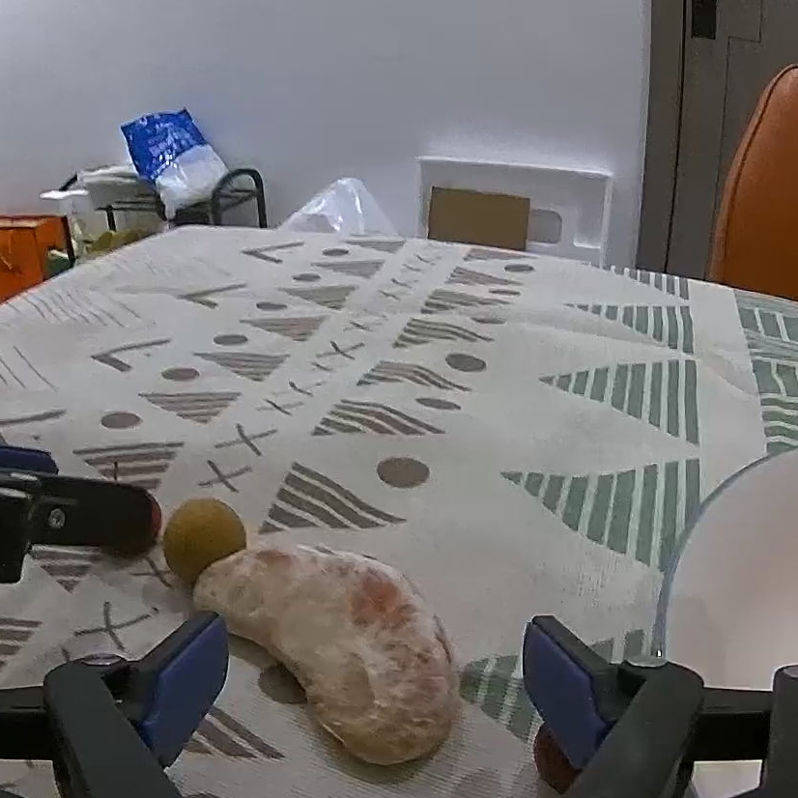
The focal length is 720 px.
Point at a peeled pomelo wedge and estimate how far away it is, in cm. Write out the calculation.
Position in the image: (343, 645)
Edges: (298, 682), (402, 574)
Span in the image = √((402 − 298)² + (682 − 574)²) = 150 px
Real span ≈ 4.2 cm
Depth = focal length × real span / span in the image = 720 × 4.2 / 150 = 20.2 cm
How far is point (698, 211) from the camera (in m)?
1.45
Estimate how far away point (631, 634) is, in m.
0.20
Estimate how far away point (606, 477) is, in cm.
26.0
